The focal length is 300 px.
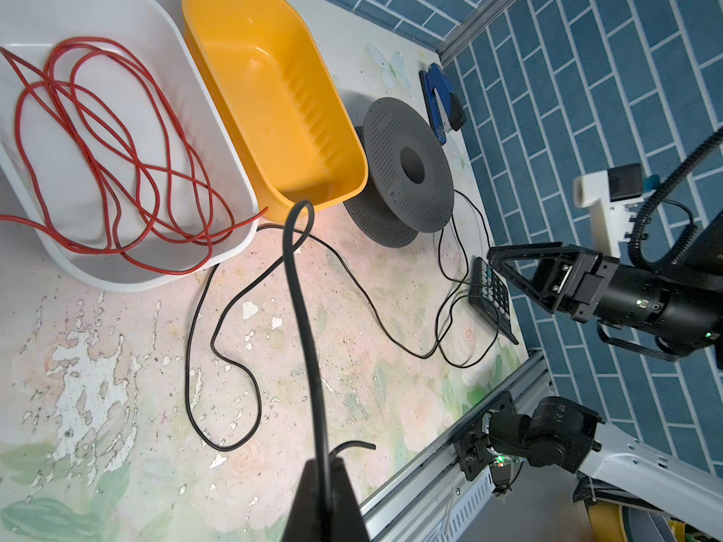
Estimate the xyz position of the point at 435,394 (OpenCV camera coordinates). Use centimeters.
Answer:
(11.7, 18.9, 49.8)

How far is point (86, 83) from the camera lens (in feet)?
0.889

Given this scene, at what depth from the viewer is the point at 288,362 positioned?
33.8 cm

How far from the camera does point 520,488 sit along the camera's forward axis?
1.936 ft

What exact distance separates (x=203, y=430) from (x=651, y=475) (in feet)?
1.727

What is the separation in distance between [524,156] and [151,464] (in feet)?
2.825

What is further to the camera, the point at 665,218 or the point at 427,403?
the point at 665,218

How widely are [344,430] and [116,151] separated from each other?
37.4cm

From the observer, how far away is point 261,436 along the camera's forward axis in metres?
0.297

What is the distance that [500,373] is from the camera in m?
0.646

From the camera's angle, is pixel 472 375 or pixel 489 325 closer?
pixel 472 375

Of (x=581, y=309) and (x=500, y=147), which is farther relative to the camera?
(x=500, y=147)

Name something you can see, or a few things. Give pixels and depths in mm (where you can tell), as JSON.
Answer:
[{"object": "calculator", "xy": [493, 296], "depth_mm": 648}, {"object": "cable", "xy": [305, 329]}]

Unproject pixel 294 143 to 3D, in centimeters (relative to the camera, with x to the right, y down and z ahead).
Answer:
(-9.6, -16.3, 42.6)

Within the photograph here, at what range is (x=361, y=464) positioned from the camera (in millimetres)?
371

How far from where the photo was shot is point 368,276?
461mm

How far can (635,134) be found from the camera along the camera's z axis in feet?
2.114

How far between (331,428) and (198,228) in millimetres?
263
